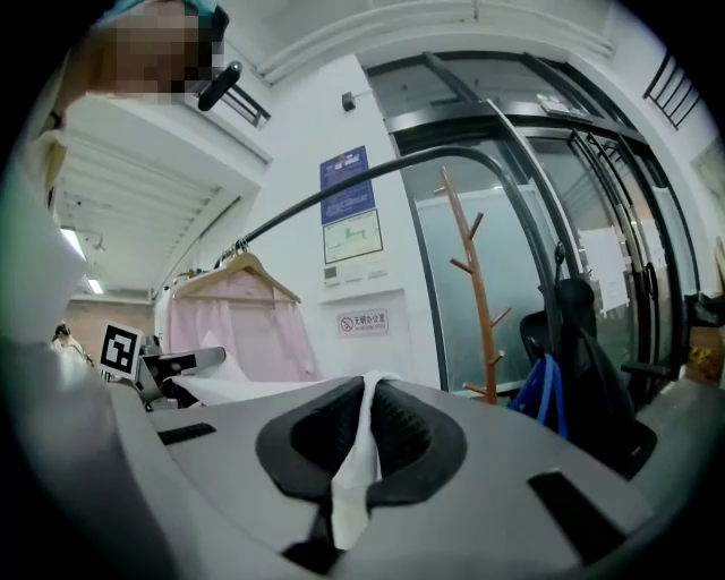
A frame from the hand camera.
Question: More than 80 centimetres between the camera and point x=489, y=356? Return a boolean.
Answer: False

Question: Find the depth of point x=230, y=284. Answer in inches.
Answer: 16.4 inches.

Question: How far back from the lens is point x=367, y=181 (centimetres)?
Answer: 77.9 centimetres.

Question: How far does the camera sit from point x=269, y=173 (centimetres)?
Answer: 114.6 centimetres.

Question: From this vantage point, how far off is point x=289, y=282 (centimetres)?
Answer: 89.8 centimetres.

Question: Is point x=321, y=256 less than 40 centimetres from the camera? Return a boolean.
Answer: False

